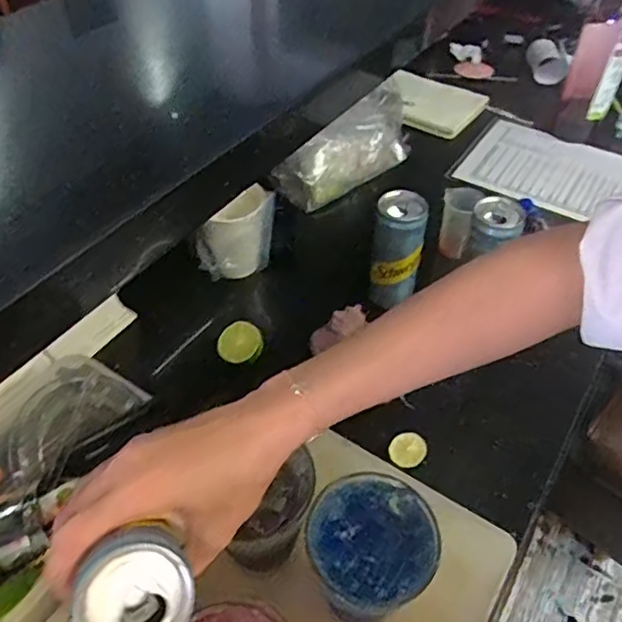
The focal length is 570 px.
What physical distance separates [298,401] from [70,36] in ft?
7.370

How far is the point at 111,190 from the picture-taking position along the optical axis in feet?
8.516

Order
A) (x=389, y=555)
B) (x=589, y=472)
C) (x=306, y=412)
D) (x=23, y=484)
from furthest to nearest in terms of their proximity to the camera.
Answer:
(x=589, y=472) → (x=23, y=484) → (x=389, y=555) → (x=306, y=412)

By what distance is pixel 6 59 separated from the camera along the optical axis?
207.6 cm

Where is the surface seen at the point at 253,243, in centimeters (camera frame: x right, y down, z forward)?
(-6.9, -8.2, 68.8)

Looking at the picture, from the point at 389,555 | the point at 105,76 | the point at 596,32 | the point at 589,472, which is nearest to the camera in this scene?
the point at 389,555

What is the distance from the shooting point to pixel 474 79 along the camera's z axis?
42.43 inches

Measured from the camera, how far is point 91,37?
83.95 inches

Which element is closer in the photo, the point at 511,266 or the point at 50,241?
the point at 511,266

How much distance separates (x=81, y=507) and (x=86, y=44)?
2.264m

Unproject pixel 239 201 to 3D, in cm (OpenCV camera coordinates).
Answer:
(-8.4, -12.9, 67.4)

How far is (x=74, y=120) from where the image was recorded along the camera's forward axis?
2350 millimetres

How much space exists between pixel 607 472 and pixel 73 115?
2246mm

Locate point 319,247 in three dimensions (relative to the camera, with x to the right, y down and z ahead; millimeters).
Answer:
(12, -92, 823)

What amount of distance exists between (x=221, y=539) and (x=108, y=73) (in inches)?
92.24

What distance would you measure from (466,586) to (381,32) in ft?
3.182

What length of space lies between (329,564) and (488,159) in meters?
0.778

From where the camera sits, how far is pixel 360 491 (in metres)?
0.409

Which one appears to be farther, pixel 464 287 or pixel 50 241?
pixel 50 241

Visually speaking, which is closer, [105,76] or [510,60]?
[510,60]

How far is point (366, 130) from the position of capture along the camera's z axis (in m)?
0.852

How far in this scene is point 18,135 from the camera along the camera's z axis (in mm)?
2277

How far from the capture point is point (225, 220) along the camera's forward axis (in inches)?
26.37
